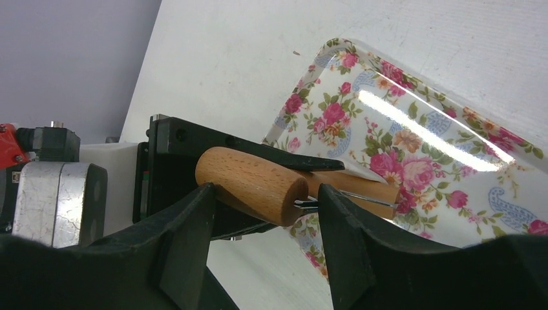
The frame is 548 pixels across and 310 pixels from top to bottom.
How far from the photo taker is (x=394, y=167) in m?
0.274

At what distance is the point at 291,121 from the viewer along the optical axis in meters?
0.356

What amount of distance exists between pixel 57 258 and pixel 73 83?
2.322 ft

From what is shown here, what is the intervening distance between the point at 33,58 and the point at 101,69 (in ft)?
0.387

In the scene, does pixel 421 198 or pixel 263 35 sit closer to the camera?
pixel 421 198

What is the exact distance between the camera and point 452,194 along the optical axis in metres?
0.242

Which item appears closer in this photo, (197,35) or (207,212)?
(207,212)

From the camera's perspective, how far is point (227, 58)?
0.440m

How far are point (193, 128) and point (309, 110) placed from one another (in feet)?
0.650

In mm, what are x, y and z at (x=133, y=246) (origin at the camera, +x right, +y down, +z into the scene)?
(-33, 22, 66)

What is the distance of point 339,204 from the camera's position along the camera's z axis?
0.110 m

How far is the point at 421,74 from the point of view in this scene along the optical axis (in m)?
0.263

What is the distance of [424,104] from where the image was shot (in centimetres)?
26.1

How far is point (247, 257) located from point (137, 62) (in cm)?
54.2

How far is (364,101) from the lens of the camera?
29.7 cm

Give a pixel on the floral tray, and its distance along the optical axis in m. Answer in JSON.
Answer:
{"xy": [420, 129], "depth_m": 0.262}

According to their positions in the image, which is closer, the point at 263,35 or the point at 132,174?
the point at 132,174

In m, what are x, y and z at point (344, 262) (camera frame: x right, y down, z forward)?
(0.025, 0.036, 0.094)
